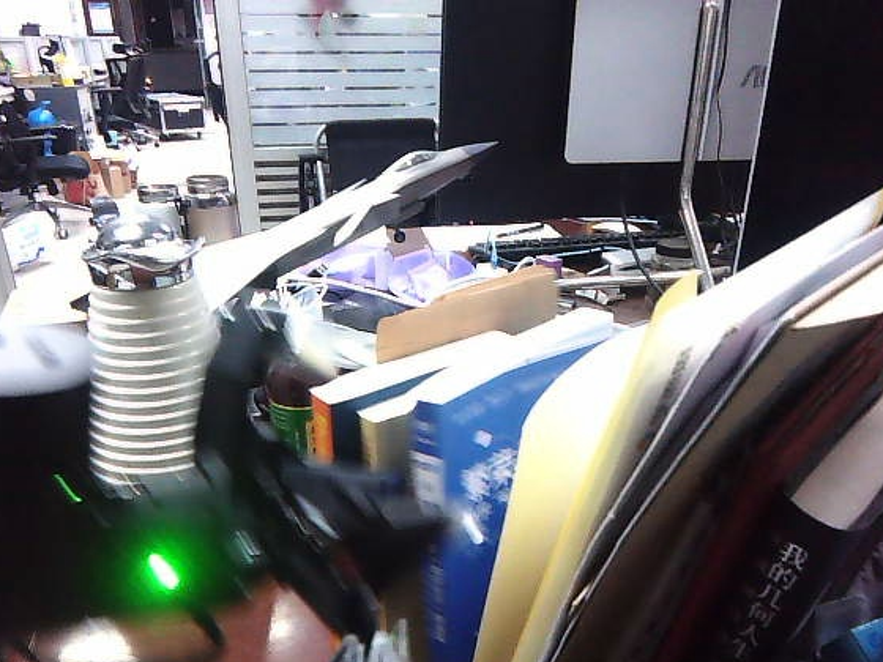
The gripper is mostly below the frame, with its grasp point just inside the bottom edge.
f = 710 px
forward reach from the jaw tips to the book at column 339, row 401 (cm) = 24.6
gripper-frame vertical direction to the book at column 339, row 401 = down
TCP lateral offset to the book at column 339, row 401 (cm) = left 4.1
